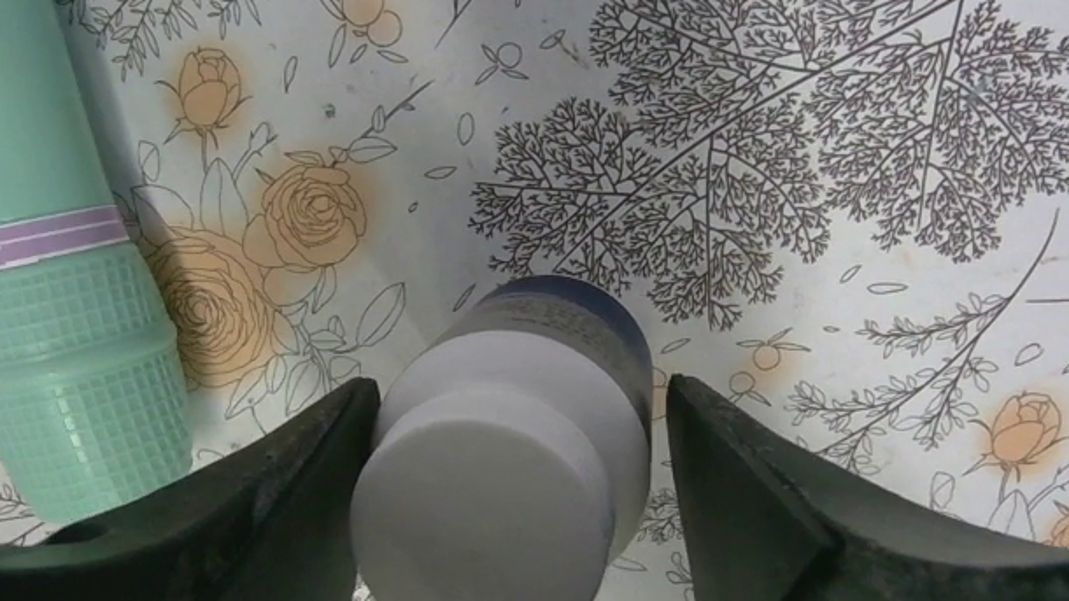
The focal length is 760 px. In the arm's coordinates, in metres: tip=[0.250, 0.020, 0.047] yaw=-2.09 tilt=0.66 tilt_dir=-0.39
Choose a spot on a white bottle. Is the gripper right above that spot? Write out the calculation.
White bottle: pixel (500, 494)
Spot straight below the gripper: (521, 396)
Gap right in the image ≈ 0.002 m
Gap up in the image ≈ 0.001 m
Image right, in the arm's axes = (cos(yaw), sin(yaw)) = (cos(-2.09), sin(-2.09)) = (-0.496, -0.868)
Image up, in the arm's axes = (-sin(yaw), cos(yaw)) = (0.868, -0.496)
Move = gap right × image right + gap up × image up = 0.002 × (-0.496, -0.868) + 0.001 × (0.868, -0.496) = (0.000, -0.002) m
Target = tip + move = (0.250, 0.020) + (0.000, -0.002) = (0.250, 0.018) m
Length of the move = √(0.000² + (-0.002)²) = 0.002 m
Lined up (within 0.02 m)? 0.002 < 0.02, so yes
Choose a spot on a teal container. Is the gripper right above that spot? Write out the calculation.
Teal container: pixel (72, 377)
Spot straight below the gripper: (521, 396)
Gap right in the image ≈ -0.098 m
Gap up in the image ≈ 0.000 m
Image right, in the arm's axes = (cos(yaw), sin(yaw)) = (cos(-2.09), sin(-2.09)) = (-0.496, -0.868)
Image up, in the arm's axes = (-sin(yaw), cos(yaw)) = (0.868, -0.496)
Move = gap right × image right + gap up × image up = -0.098 × (-0.496, -0.868) + 0.000 × (0.868, -0.496) = (0.049, 0.085) m
Target = tip + move = (0.250, 0.020) + (0.049, 0.085) = (0.299, 0.105) m
Length of the move = √(0.049² + 0.085²) = 0.098 m
Lined up (within 0.02 m)? 0.098 ≥ 0.02, so no
